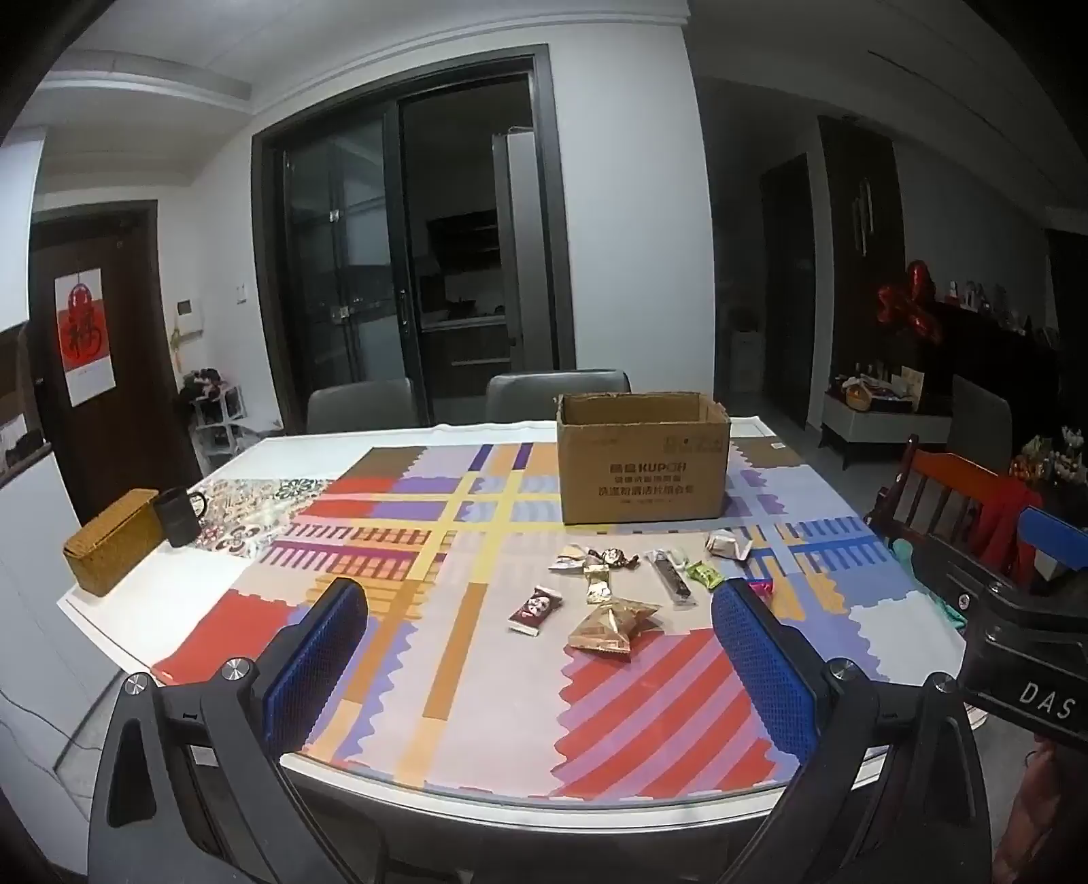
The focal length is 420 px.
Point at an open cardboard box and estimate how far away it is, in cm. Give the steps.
Position in the image: (642, 465)
Endpoints: (557, 459), (728, 452)
Size in the image = √((728 - 557)² + (459 - 452)²) = 171 px
Actual size ≈ 23.1 cm
Distance = focal length · actual size / size in the image = 420 · 23.1 / 171 = 56.7 cm
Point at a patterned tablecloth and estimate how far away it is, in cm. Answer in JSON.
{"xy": [463, 613], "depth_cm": 44.5}
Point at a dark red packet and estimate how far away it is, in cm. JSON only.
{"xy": [536, 610], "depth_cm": 41.9}
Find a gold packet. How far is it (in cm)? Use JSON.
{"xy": [615, 626], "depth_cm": 36.7}
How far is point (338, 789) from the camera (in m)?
0.238
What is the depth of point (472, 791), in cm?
24.8
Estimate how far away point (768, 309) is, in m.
3.173
